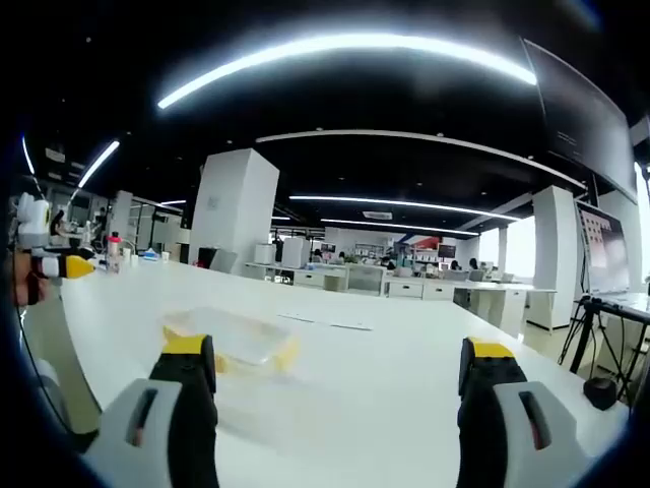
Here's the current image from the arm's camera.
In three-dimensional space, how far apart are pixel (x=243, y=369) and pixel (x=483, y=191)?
Around 204.8 in
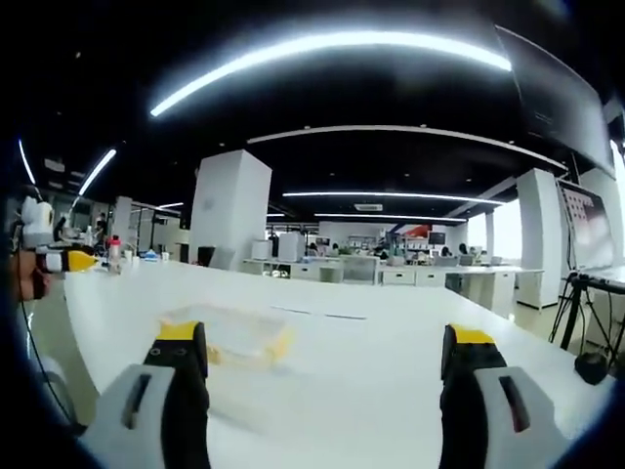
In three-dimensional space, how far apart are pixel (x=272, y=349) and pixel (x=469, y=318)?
Around 22.9 in
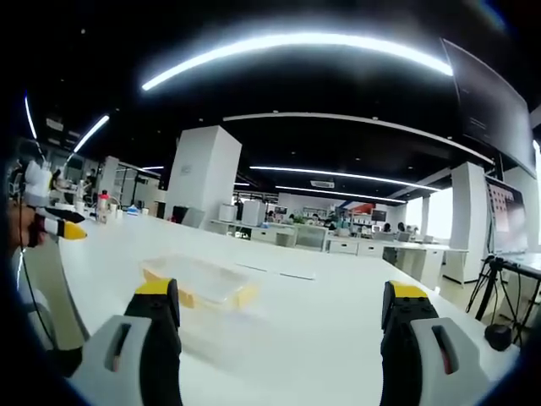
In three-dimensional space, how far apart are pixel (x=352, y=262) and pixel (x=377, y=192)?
Around 208.9 in
